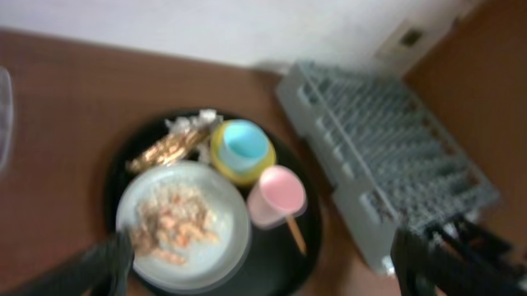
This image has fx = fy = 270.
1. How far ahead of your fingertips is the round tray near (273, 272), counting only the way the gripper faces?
Estimated 21.6 centimetres.
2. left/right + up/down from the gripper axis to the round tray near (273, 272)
Go 1.5 centimetres to the right and 28.3 centimetres down.
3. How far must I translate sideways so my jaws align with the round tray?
Just about 1.5 centimetres to the right.
